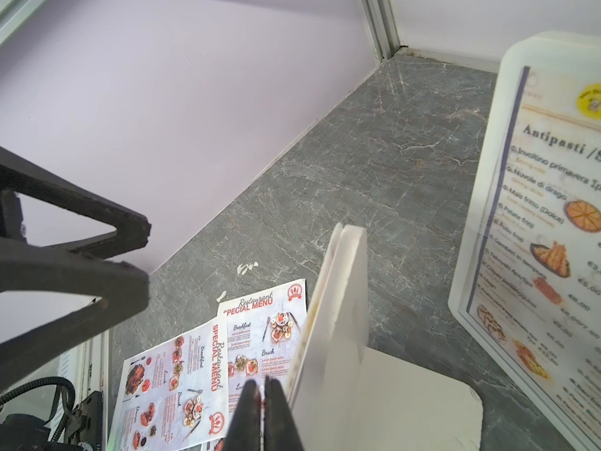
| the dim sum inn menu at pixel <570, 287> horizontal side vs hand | right |
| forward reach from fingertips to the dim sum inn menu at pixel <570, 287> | 0.065 meters |
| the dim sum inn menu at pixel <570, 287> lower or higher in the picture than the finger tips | higher |
